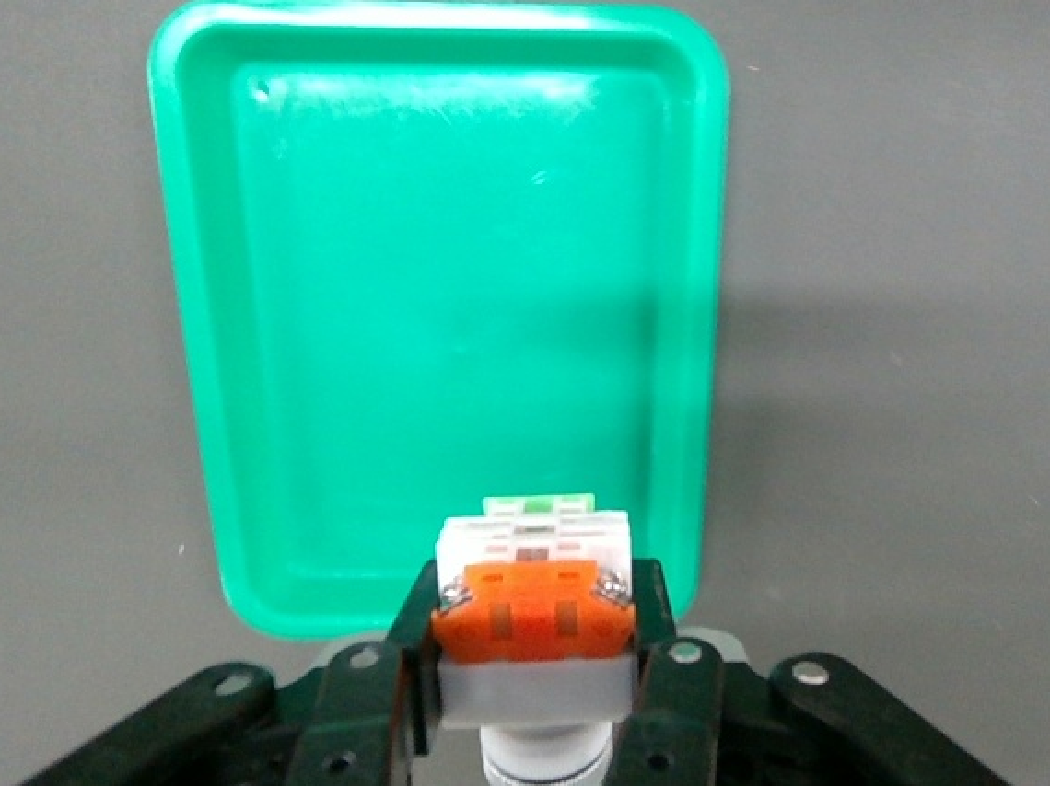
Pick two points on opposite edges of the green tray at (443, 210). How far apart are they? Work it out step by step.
True size ≈ 26.5 cm
Edge pixels: (183, 317), (713, 317)
Size in pixels = 713 − 183 = 530 px
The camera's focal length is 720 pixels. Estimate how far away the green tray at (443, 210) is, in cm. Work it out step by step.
Depth = focal length × true size / size in pixels = 720 × 26.5 / 530 = 36.0 cm
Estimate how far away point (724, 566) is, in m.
0.43
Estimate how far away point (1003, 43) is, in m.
0.36
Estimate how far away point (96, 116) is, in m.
0.35
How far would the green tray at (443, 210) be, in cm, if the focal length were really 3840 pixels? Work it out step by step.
Depth = focal length × true size / size in pixels = 3840 × 26.5 / 530 = 192.0 cm
